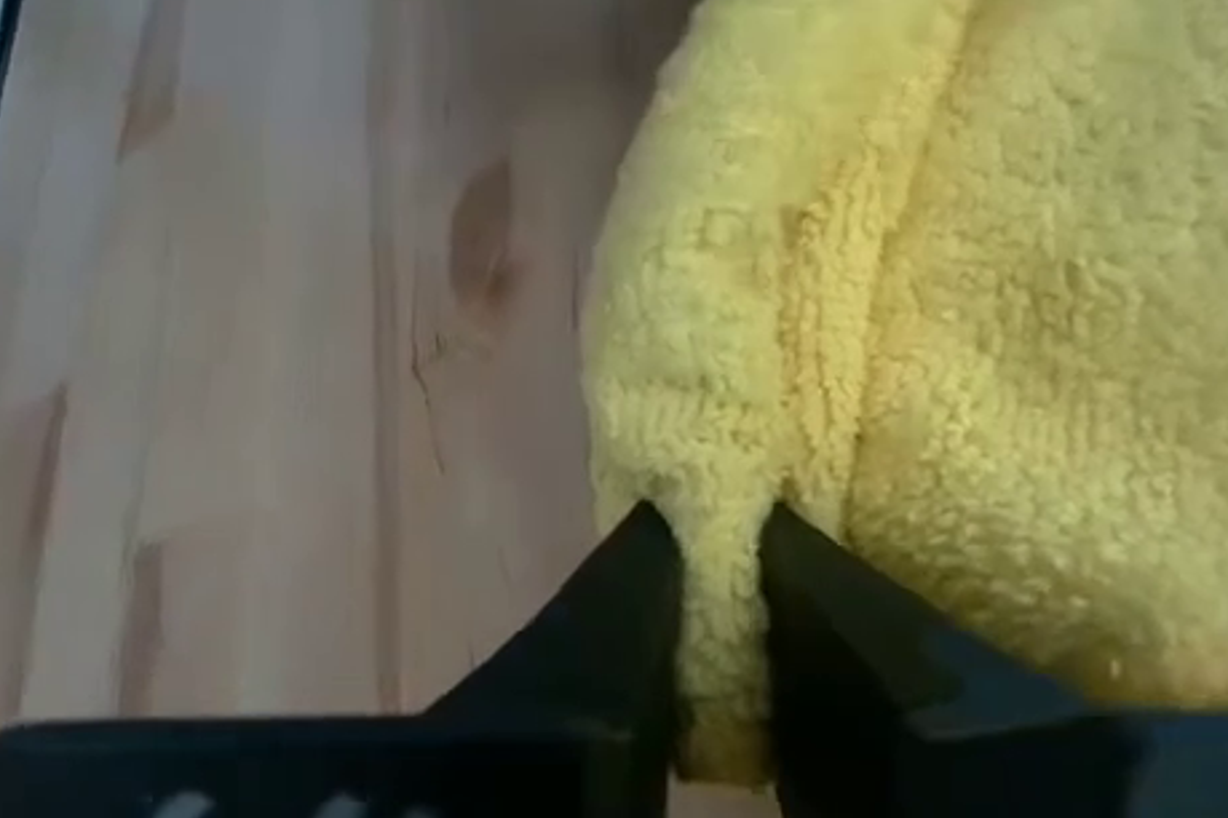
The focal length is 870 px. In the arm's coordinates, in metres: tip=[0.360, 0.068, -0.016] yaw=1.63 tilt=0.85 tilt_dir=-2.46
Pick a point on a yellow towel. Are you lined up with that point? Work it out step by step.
Yellow towel: pixel (1106, 306)
Spot straight below the gripper: (721, 535)
Offset right in the picture ≈ 0.046 m
Offset up in the picture ≈ 0.025 m
Picture right, in the arm's axes = (cos(yaw), sin(yaw)) = (cos(1.63), sin(1.63)) = (-0.059, 0.998)
Picture up, in the arm's axes = (-sin(yaw), cos(yaw)) = (-0.998, -0.059)
Move = offset right × picture right + offset up × picture up = 0.046 × (-0.059, 0.998) + 0.025 × (-0.998, -0.059) = (-0.028, 0.044) m
New position = tip + move = (0.360, 0.068) + (-0.028, 0.044) = (0.332, 0.112) m
Length of the move = √((-0.028)² + 0.044²) = 0.052 m
Lined up (within 0.02 m)? 0.052 ≥ 0.02, so no
